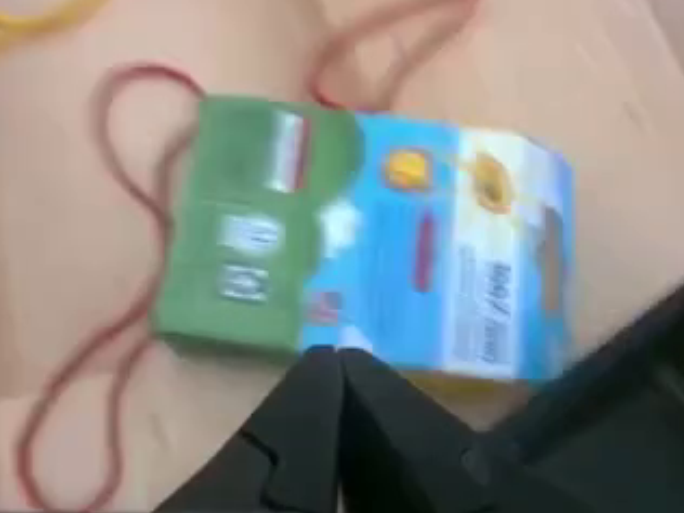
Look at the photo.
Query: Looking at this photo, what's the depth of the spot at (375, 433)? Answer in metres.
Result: Its depth is about 0.078m.
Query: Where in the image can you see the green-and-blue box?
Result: (364, 271)
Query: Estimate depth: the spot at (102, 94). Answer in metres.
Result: Roughly 0.234m.
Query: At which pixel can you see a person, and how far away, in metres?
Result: I can't answer that: there isn't a person in the photo.
